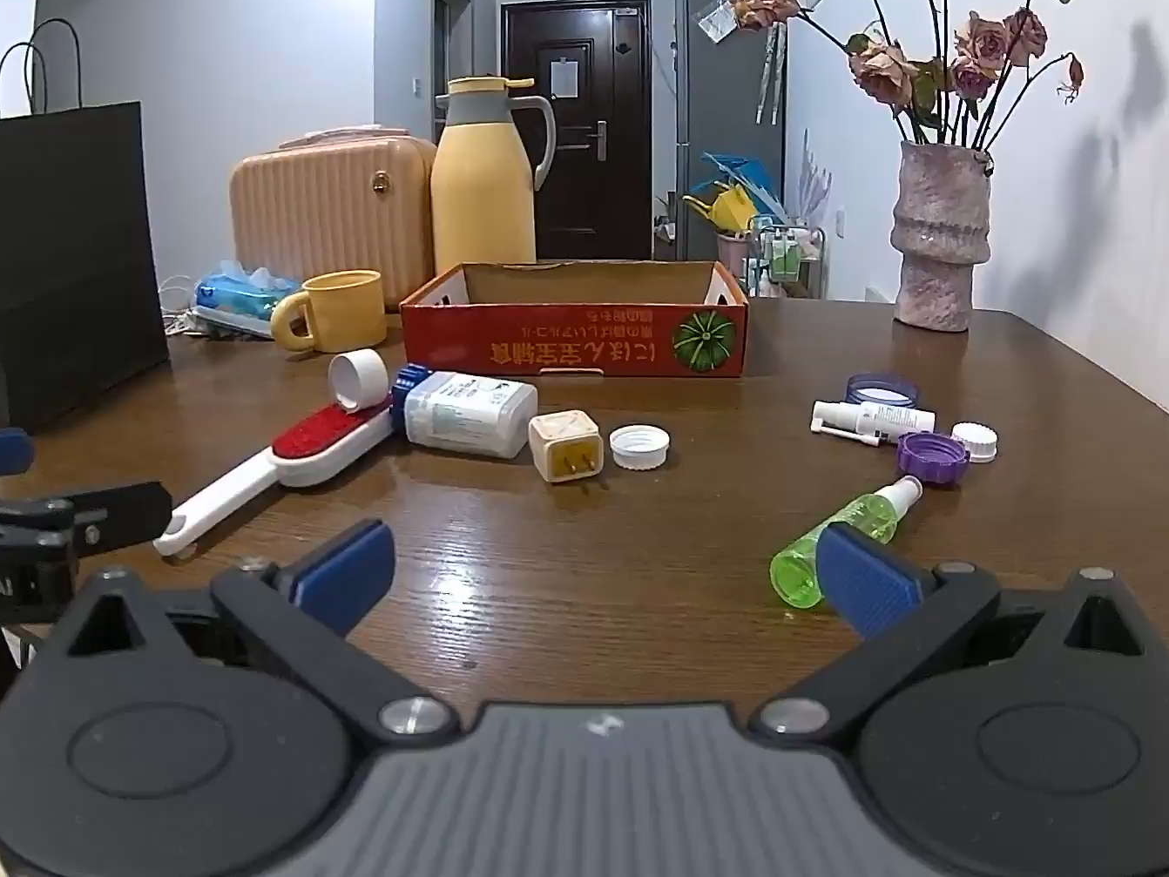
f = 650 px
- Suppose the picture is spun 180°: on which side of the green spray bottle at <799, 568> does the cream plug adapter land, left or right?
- right
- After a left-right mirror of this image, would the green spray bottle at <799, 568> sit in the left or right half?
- left
